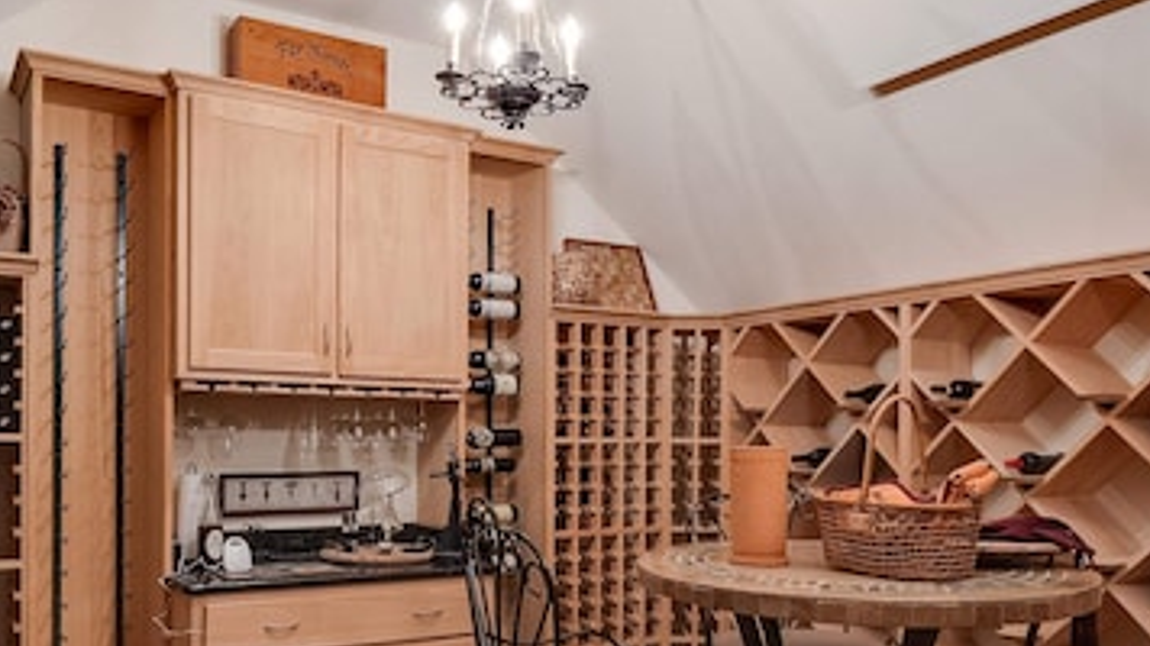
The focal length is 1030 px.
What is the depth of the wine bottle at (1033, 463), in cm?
303.9
